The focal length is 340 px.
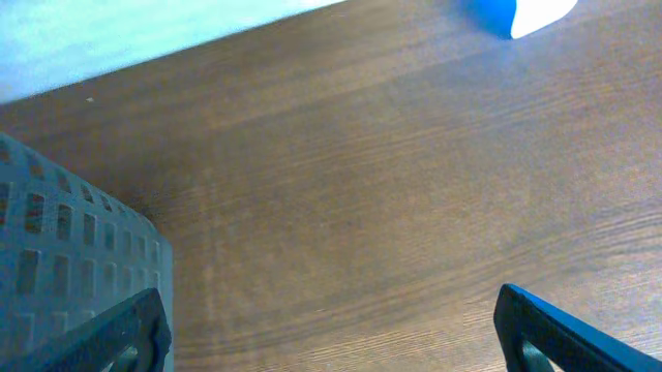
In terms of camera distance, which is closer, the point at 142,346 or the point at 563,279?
the point at 142,346

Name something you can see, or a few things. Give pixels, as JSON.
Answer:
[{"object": "grey mesh chair", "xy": [62, 257]}]

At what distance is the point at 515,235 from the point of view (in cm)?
34.0

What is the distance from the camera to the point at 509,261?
1.091ft

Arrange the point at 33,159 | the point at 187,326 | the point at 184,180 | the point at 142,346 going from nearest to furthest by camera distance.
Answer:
the point at 142,346
the point at 33,159
the point at 187,326
the point at 184,180

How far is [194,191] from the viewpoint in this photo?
40.9 centimetres

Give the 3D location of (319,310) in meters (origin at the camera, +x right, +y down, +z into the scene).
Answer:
(-0.013, 0.127, 0.343)

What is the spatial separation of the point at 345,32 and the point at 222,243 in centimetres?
32.0

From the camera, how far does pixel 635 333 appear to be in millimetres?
298

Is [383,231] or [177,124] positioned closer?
[383,231]

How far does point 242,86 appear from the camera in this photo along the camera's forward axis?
0.452 meters

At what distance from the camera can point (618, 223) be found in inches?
12.98

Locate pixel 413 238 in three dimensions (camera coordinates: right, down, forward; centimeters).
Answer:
(8.5, 5.4, 35.4)

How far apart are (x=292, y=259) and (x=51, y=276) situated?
20.8 cm

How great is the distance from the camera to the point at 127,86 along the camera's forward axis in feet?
1.583

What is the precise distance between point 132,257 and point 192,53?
32.2 cm

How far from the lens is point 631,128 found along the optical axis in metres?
0.359
